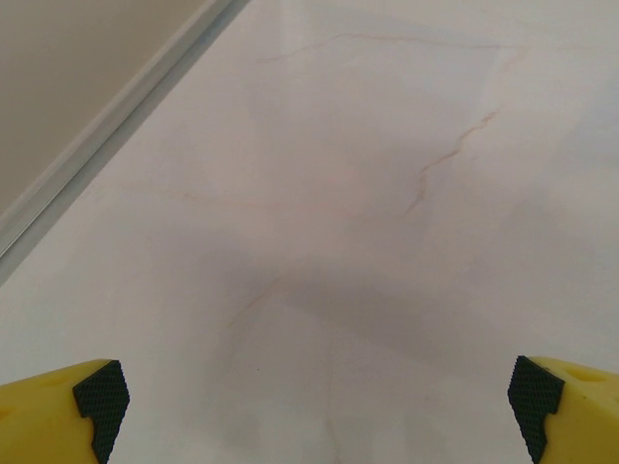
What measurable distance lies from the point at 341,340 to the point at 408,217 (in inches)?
2.93

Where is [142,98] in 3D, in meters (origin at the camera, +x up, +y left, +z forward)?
(0.091, 0.114, 0.265)

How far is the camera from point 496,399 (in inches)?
6.32

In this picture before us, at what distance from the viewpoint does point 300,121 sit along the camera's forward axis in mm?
244

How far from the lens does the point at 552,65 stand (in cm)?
25.2

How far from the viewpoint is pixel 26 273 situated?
206 mm

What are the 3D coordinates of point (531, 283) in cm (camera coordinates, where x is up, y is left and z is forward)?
(-2.5, -10.6, 18.4)

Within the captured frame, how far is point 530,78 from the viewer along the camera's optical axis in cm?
24.8

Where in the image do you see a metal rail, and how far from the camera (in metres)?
(104, 145), 0.246 metres

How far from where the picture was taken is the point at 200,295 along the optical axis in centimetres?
19.3

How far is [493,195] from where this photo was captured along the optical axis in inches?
8.18

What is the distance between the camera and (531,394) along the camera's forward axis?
85mm

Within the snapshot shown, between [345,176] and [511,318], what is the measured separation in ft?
0.36

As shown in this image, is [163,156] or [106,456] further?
[163,156]

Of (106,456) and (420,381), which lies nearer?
(106,456)

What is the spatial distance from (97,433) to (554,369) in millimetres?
99

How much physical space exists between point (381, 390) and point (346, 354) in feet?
0.07

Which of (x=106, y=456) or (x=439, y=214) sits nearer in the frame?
(x=106, y=456)
